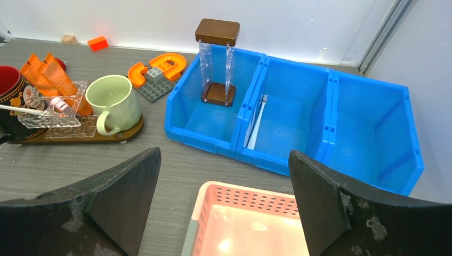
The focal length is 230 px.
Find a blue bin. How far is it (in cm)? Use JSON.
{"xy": [374, 146], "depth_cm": 51.9}
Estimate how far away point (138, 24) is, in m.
0.684
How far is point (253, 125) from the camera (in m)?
0.505
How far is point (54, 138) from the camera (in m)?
0.480
